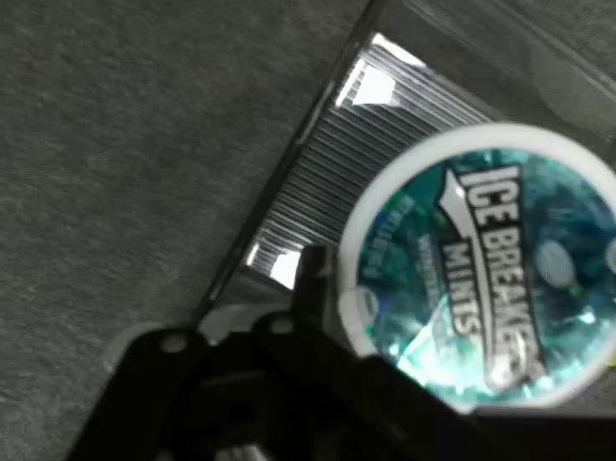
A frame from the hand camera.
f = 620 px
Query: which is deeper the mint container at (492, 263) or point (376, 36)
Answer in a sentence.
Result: Checking the mint container at (492, 263) against point (376, 36), the farther from the camera turns out to be point (376, 36).
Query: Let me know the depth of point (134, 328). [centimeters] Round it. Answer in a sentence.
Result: The distance between the camera and point (134, 328) comes out to 21 centimetres.
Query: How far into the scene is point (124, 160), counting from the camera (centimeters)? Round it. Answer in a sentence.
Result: Seen from the camera, point (124, 160) lies at a depth of 19 centimetres.
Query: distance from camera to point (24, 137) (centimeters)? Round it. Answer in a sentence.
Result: From where the picture was taken, point (24, 137) is about 19 centimetres away.
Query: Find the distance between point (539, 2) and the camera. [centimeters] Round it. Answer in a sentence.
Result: Seen from the camera, point (539, 2) lies at a depth of 20 centimetres.
